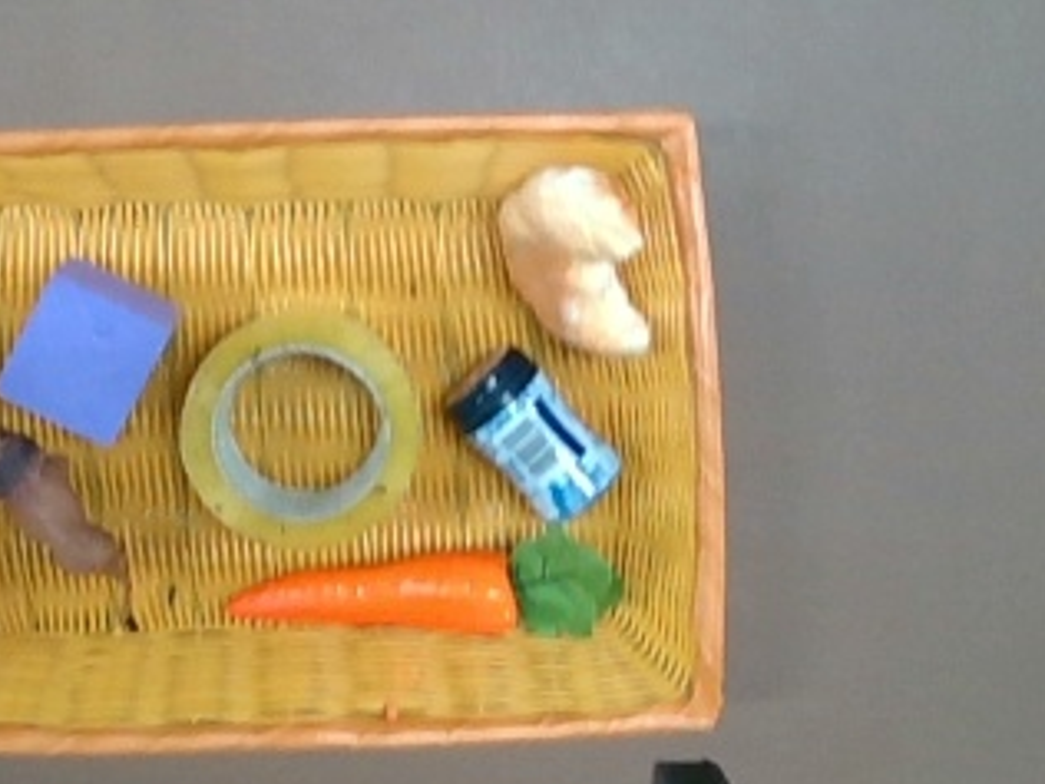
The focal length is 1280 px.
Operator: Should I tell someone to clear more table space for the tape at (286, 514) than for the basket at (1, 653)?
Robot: No.
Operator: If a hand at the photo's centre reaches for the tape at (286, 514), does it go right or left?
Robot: Left.
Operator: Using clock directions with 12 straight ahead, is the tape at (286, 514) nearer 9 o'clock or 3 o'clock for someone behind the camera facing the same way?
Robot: 9 o'clock.
